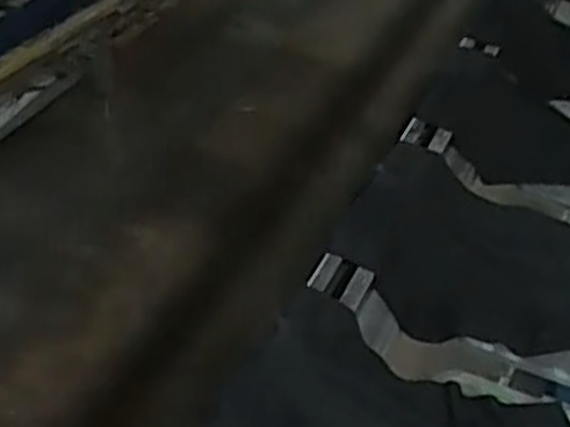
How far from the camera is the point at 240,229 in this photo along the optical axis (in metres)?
1.580

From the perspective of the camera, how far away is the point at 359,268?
64.9cm

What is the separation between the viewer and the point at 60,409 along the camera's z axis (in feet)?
4.725

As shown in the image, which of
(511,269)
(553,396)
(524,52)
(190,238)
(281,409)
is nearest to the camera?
(281,409)

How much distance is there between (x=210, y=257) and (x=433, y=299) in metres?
0.970

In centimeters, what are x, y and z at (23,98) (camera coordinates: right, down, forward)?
(-53.3, -23.6, 166.8)

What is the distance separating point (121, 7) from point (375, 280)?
1189mm

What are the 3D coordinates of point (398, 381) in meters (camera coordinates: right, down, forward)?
(0.084, 0.125, 0.610)

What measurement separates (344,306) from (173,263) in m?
1.011

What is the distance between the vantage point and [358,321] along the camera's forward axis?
63.6 cm

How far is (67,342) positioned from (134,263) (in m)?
0.209

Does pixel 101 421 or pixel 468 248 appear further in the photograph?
pixel 101 421

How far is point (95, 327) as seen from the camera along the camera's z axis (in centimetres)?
155.3

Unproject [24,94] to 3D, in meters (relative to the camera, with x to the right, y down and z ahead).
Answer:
(-0.526, -0.241, 1.653)

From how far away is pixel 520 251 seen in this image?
695 millimetres

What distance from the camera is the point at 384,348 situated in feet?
2.069

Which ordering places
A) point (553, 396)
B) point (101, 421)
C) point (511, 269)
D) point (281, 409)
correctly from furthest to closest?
1. point (101, 421)
2. point (511, 269)
3. point (553, 396)
4. point (281, 409)

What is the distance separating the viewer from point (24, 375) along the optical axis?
1.477 meters

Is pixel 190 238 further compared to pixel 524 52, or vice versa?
pixel 190 238

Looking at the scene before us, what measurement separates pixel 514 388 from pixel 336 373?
5.41 inches

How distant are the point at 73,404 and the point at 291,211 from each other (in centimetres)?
52.1

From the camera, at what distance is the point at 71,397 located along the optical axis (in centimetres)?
146.2

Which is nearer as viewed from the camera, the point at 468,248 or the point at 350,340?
the point at 350,340
